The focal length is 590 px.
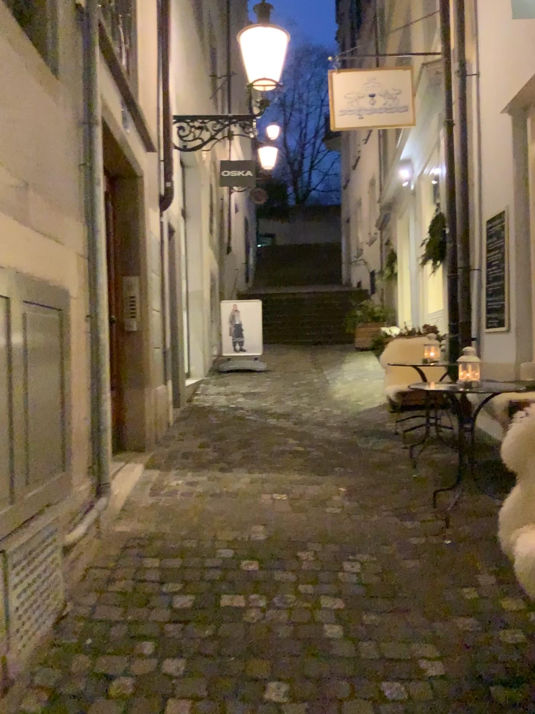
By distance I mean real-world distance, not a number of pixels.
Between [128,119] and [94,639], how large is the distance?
121 inches

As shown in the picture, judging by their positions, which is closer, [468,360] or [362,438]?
[468,360]

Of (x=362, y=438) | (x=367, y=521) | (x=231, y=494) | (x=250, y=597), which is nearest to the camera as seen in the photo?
(x=250, y=597)

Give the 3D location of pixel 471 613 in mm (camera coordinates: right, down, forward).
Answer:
(804, 1038, 2326)

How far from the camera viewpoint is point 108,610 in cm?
228

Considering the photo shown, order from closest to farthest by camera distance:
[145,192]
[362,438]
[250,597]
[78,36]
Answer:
[250,597]
[78,36]
[145,192]
[362,438]

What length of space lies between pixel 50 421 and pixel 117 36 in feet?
9.38

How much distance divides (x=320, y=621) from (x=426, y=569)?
687 millimetres

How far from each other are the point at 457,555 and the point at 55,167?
249 centimetres

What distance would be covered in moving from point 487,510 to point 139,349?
2.67 m

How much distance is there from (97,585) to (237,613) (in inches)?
23.9

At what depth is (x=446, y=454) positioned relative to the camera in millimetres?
4336

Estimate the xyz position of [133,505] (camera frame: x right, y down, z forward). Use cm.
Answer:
(-76, 89, 339)

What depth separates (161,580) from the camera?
99.5 inches

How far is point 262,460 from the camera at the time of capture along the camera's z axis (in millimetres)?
4363

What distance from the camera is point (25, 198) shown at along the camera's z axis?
2.05 m

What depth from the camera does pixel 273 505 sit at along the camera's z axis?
3.45 metres

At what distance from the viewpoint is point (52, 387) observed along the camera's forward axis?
2.30 meters

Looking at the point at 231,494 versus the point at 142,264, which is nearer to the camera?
the point at 231,494

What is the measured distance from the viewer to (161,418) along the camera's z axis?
495 cm

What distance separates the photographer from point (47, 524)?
7.00 feet

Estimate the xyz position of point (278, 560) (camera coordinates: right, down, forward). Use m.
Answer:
(0.06, 0.98, 2.74)

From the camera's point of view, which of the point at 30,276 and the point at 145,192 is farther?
the point at 145,192
